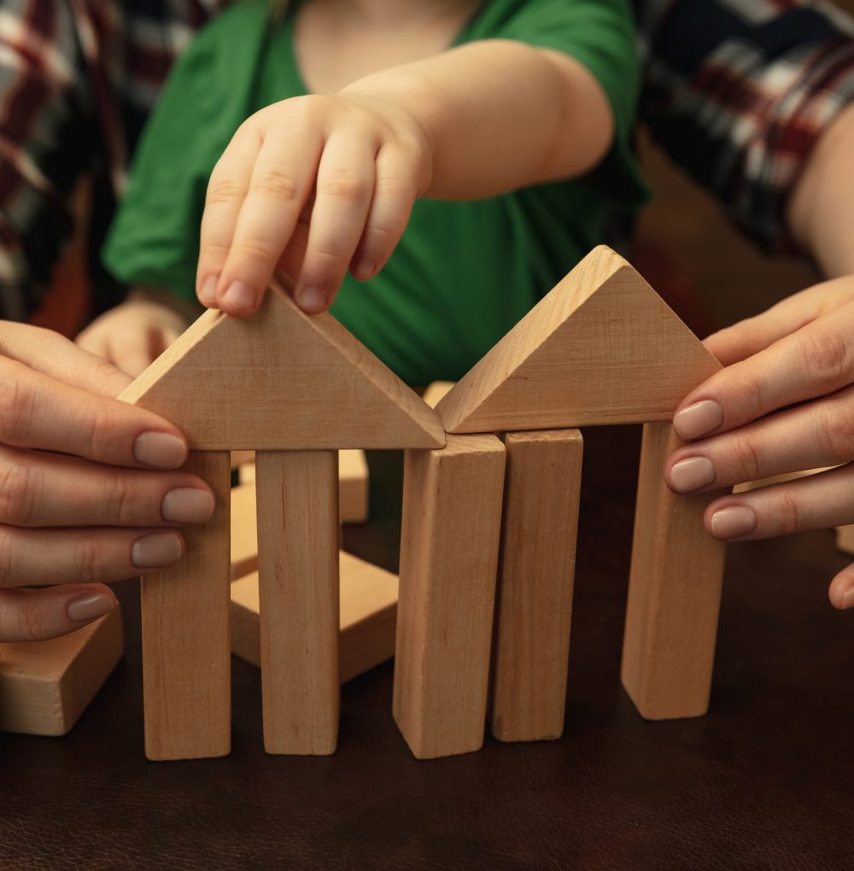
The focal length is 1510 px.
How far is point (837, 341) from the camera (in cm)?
45.6
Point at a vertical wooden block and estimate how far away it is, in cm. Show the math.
Position in the image: (449, 593)
Edges: (433, 757), (462, 435)
Size in pixels = √((462 - 433)² + (757 - 435)²) = 323 px
Physical size ≈ 9.5 cm
Distance from the camera = focal length · physical size / size in pixels = 1510 · 9.5 / 323 = 44.4 cm
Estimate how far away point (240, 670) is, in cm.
49.2
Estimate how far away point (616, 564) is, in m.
0.55
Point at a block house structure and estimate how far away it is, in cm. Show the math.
Position in the image: (447, 522)
Edges: (142, 582), (713, 495)
Size in pixels = √((713 - 142)² + (582 - 495)²) = 578 px
Physical size ≈ 16.8 cm
Distance from the camera = focal length · physical size / size in pixels = 1510 · 16.8 / 578 = 43.9 cm
